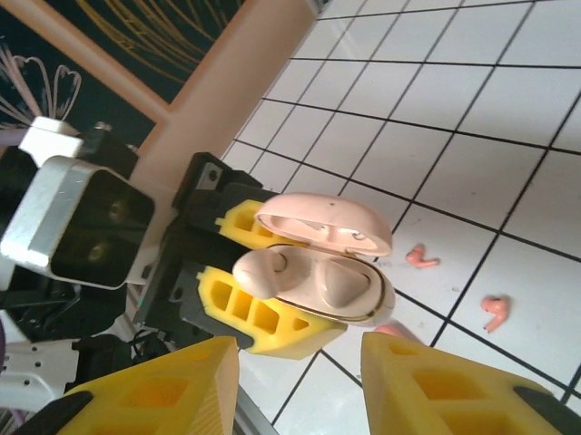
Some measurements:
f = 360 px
Question: If a cursor that belongs on the pink stemmed earbud at (x=495, y=305) sat on the whitish-beige stemmed plastic earbud at (x=255, y=271) instead, which way would it be off, right or left?
Answer: Left

Question: To open up the sideways distance to the pink stemmed earbud at (x=495, y=305), should the arm shift left or right as seen by the wrist camera?
Answer: Left

Question: Is the sign of range_to(the whitish-beige stemmed plastic earbud at (x=255, y=271)) minus range_to(the pink stemmed earbud at (x=495, y=305)) negative or positive?
Answer: Negative

Question: If a background remover erased everything farther away than the nearer of the whitish-beige stemmed plastic earbud at (x=255, y=271) and the pink stemmed earbud at (x=495, y=305), would the whitish-beige stemmed plastic earbud at (x=255, y=271) be erased?
Answer: No

